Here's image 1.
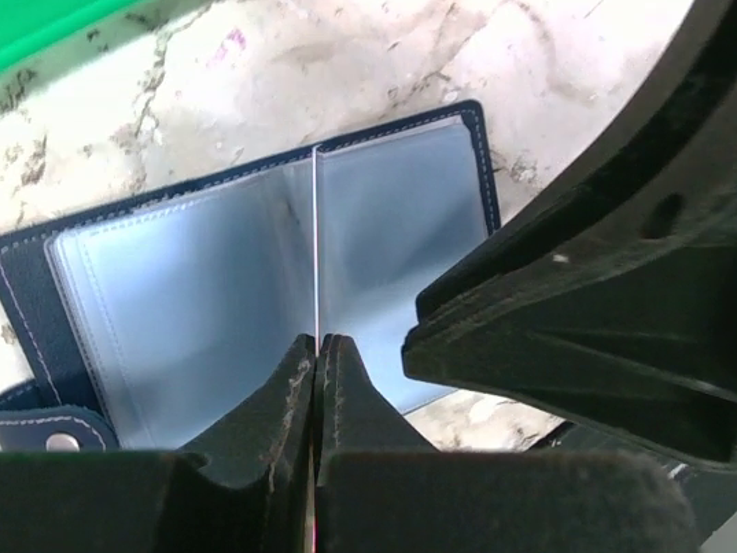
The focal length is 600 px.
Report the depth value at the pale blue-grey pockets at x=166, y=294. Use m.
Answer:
0.170 metres
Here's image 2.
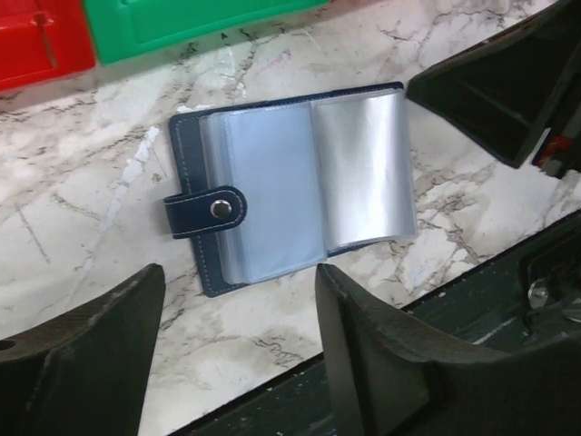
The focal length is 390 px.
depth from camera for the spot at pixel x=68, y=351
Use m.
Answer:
0.068 metres
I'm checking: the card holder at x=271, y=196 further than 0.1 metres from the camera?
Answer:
yes
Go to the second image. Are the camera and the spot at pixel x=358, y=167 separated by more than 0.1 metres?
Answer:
yes
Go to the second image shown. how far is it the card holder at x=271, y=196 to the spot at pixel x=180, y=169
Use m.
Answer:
0.053 metres
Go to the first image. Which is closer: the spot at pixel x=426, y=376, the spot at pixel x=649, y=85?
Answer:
the spot at pixel x=649, y=85
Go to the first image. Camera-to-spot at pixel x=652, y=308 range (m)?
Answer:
0.124 metres
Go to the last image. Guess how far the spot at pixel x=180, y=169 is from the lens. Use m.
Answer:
0.199 metres
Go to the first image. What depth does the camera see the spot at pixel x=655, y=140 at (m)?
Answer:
0.124 metres
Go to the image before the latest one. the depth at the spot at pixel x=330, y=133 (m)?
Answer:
0.190 metres
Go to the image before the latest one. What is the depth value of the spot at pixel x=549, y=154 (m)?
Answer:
0.231 metres
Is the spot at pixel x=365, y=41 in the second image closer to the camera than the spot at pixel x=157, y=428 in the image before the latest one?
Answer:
no
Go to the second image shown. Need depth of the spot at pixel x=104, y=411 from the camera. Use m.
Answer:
0.084 metres
